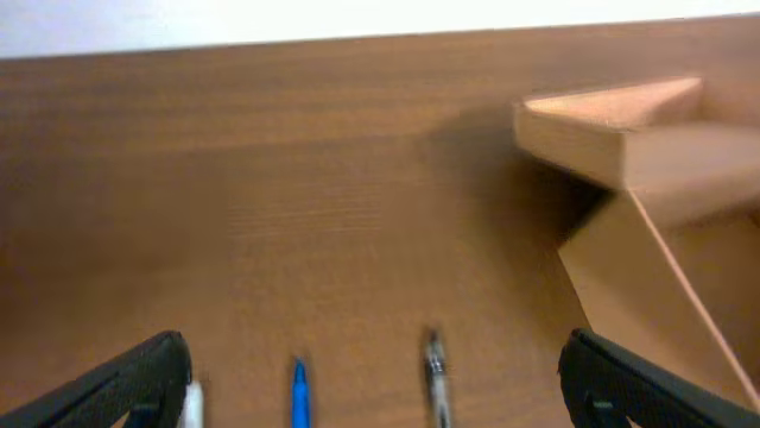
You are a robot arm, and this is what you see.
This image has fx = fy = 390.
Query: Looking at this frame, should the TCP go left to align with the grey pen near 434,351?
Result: No
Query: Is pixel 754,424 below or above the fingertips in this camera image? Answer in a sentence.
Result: In the camera image, pixel 754,424 is below the fingertips.
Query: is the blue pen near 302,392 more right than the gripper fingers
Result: No
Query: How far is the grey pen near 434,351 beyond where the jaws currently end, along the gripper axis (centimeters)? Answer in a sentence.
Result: The gripper's remaining advance to be level with the grey pen near 434,351 is 14.1 centimeters.
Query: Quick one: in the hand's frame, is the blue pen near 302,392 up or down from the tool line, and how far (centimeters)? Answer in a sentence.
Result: The up/down offset of the blue pen near 302,392 from the tool axis, in the tool frame, is 15.7 centimeters down.
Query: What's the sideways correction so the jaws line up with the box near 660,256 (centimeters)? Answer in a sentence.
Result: To line the gripper up with the box near 660,256, it needs to move 16.7 centimeters right.
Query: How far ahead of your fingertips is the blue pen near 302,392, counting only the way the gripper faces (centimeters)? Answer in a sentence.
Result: Counting only the direction the gripper points, the blue pen near 302,392 is ahead of the jaw tips by 11.5 centimeters.
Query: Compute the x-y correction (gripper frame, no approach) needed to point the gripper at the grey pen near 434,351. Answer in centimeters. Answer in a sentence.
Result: The in-plane displacement from the gripper axis to the grey pen near 434,351 amounts to 4.0 centimeters right and 14.4 centimeters down.
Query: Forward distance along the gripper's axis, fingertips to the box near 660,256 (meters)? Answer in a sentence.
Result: Along where the gripper points, the separation between its tips and the box near 660,256 is 0.123 meters.
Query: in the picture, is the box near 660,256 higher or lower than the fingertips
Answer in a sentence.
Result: The box near 660,256 is higher in the picture.
